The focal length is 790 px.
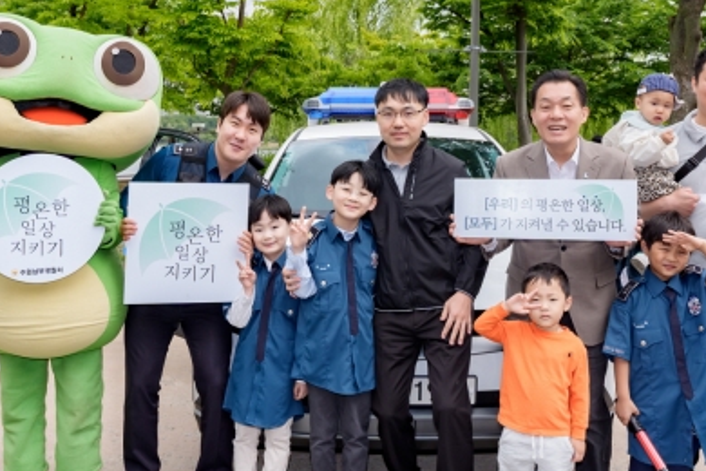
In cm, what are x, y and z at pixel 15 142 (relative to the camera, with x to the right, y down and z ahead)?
(-140, -39, 337)

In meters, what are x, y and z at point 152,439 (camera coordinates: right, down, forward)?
(-0.94, 0.96, 3.75)

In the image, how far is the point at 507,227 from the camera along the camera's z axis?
314 centimetres

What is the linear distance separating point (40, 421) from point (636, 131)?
117 inches

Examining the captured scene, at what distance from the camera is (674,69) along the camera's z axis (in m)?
10.9

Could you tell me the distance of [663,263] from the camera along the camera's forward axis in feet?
10.3

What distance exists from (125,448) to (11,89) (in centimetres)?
168

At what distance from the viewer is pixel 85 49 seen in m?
3.44

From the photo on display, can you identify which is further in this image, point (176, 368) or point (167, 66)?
point (167, 66)

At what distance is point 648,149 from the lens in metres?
3.29

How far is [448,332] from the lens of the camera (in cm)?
322

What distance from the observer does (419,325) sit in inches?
129

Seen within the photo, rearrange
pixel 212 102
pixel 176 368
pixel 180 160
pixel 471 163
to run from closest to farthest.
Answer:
pixel 180 160 < pixel 471 163 < pixel 176 368 < pixel 212 102

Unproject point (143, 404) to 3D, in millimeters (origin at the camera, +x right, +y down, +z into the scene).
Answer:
(-950, 771, 3634)

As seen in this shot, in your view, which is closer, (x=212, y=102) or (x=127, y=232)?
(x=127, y=232)

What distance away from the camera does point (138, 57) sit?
353 centimetres

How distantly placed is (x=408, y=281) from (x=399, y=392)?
473 mm

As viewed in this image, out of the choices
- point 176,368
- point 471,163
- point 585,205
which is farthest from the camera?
point 176,368

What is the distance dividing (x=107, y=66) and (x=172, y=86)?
58.3 ft

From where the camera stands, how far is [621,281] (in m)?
3.42

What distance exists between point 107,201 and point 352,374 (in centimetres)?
129

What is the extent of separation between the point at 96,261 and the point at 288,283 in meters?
0.92

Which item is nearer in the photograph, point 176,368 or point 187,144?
point 187,144
